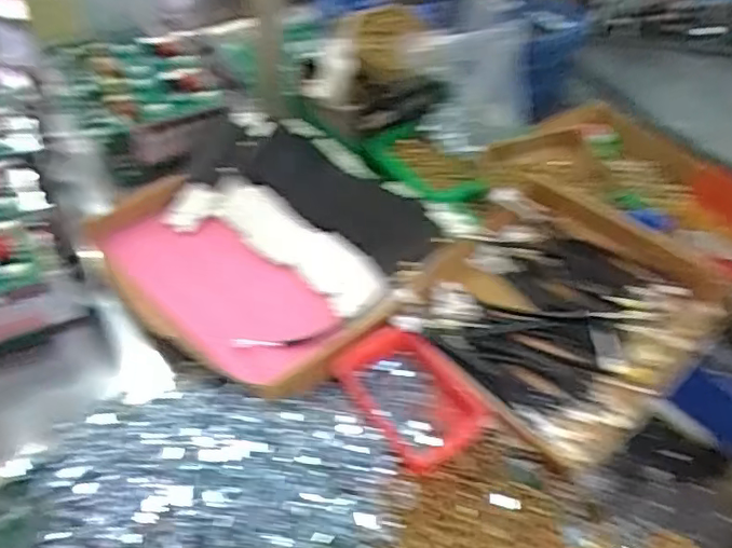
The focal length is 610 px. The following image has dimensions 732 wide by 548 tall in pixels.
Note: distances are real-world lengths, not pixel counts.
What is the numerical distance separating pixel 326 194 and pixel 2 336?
1.670ft

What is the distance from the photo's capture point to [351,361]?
0.701m

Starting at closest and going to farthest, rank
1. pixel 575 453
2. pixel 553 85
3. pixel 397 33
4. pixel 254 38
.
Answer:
1. pixel 575 453
2. pixel 397 33
3. pixel 553 85
4. pixel 254 38

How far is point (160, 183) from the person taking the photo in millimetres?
1056

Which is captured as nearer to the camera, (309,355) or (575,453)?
(575,453)

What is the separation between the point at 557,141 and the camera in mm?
950

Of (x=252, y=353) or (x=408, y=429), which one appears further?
(x=252, y=353)

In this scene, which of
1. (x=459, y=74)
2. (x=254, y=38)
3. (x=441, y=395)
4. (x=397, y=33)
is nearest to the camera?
(x=441, y=395)

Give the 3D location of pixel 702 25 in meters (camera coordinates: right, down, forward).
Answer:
(0.679, -0.503, 1.231)

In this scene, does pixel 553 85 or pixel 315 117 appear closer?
pixel 315 117

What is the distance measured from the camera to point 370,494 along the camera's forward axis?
626 mm

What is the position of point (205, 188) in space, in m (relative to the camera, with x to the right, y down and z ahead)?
(-0.268, -0.144, 1.019)

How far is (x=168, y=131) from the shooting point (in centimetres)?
105.8

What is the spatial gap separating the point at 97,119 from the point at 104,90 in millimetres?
71

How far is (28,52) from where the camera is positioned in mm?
1436

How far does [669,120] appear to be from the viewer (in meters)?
1.276

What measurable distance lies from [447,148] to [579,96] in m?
0.382

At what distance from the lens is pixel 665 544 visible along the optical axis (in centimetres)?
59.4

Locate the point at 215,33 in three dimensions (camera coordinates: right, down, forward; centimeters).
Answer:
(-33.7, -53.8, 136.5)

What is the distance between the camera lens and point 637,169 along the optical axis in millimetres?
1015

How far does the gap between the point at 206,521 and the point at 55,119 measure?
75.0 centimetres

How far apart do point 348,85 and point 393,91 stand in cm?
8.2

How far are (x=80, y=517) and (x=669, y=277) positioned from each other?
2.216 ft
